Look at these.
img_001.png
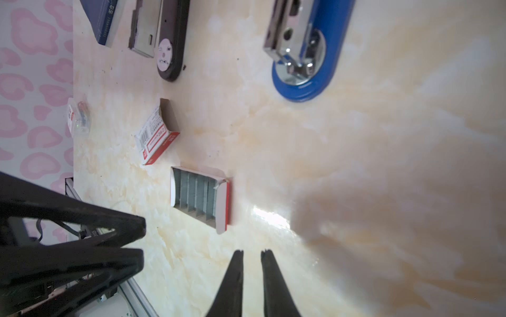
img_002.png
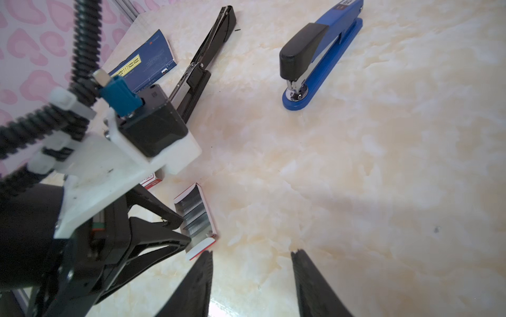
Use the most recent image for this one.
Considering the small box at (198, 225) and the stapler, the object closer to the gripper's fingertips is the small box.
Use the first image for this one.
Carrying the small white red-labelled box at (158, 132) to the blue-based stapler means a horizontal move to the right in the frame.
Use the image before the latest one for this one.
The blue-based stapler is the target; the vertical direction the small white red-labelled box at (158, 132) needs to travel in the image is up.
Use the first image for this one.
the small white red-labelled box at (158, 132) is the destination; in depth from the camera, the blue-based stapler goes farther
